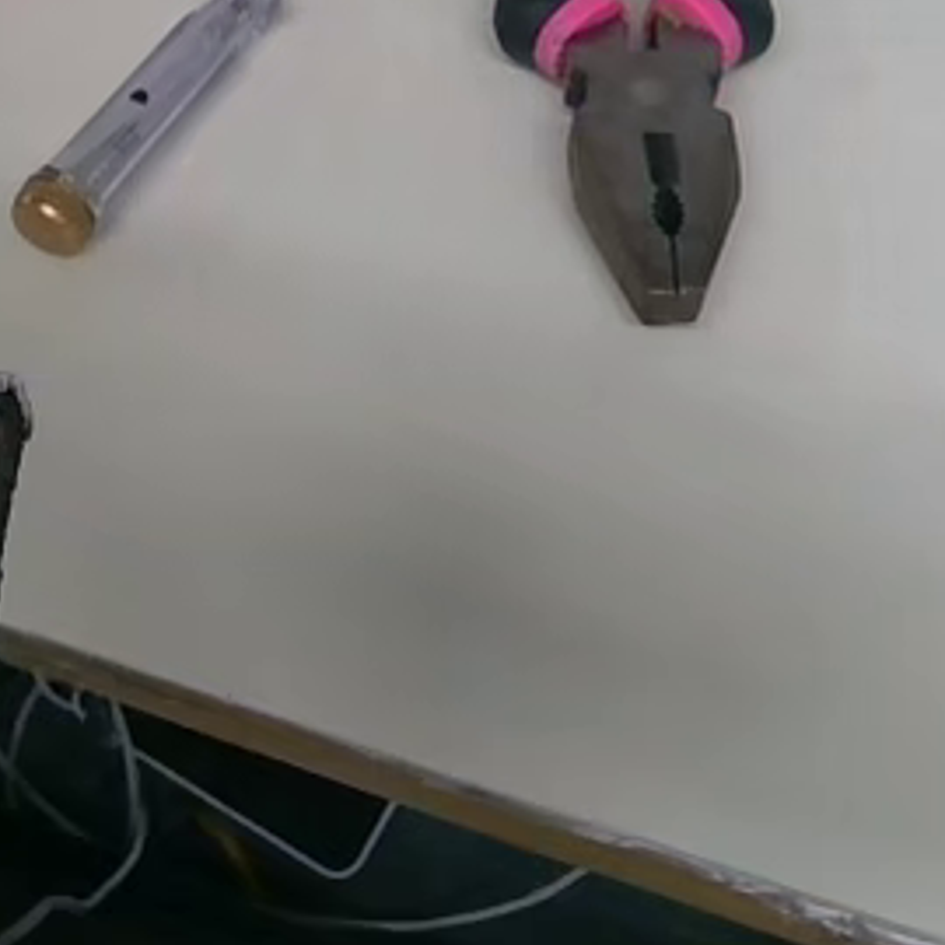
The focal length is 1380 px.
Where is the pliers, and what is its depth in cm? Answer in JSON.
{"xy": [656, 176], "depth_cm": 22.1}
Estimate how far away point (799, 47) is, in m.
0.25
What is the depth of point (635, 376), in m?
0.21
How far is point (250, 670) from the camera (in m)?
0.18
